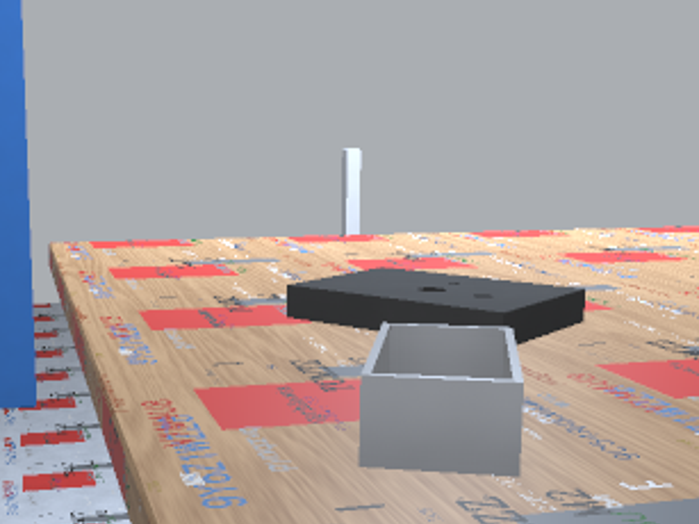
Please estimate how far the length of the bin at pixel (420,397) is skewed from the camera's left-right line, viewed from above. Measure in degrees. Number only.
84

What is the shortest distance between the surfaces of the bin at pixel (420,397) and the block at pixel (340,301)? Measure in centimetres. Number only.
13.1

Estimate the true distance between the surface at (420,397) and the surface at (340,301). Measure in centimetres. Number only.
31.9

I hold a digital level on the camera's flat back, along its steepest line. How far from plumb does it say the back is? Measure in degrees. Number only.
8

